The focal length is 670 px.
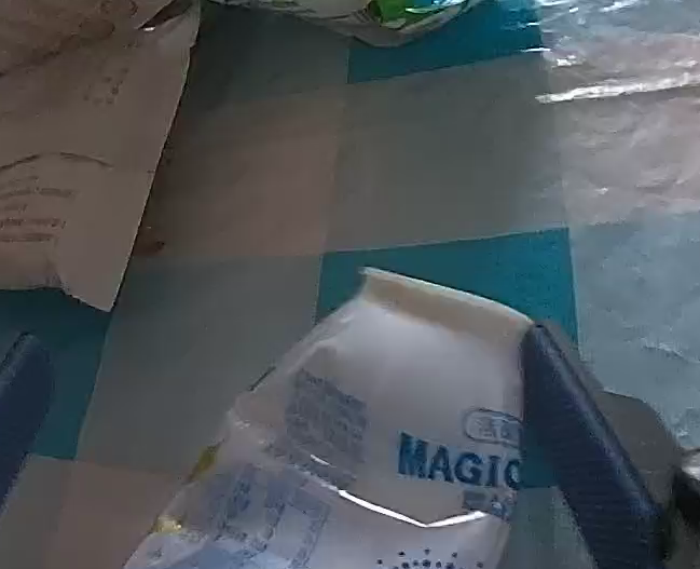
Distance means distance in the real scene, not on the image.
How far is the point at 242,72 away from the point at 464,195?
92 mm

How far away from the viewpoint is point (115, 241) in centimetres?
15.1

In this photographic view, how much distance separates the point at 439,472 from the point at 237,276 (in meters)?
0.080

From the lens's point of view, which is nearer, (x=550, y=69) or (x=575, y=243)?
(x=575, y=243)

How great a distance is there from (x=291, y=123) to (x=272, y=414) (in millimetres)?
98

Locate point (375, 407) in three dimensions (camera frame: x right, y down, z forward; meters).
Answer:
(0.004, 0.021, 0.110)

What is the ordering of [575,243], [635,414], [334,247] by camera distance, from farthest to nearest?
[334,247], [575,243], [635,414]

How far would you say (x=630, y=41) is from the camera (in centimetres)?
15.8

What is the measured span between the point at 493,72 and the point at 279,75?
6.7 centimetres

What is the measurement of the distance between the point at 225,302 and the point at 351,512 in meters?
0.073

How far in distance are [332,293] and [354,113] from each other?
0.055 metres

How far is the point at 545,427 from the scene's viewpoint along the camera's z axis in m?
0.105

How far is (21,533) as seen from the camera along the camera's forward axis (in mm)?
143

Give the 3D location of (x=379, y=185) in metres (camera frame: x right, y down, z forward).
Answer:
(0.007, -0.024, 0.163)

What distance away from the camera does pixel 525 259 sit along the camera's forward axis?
140 mm

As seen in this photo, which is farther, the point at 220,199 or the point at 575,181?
the point at 220,199

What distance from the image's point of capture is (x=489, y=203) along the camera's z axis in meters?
0.150

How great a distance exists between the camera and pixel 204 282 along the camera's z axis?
6.52 inches

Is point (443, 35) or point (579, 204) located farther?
point (443, 35)

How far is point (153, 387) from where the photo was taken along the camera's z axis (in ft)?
0.508

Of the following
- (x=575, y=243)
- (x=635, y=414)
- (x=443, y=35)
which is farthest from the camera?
(x=443, y=35)

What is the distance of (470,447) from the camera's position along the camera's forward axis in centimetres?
10.6

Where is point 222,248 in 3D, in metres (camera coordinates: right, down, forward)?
(-0.033, -0.009, 0.170)
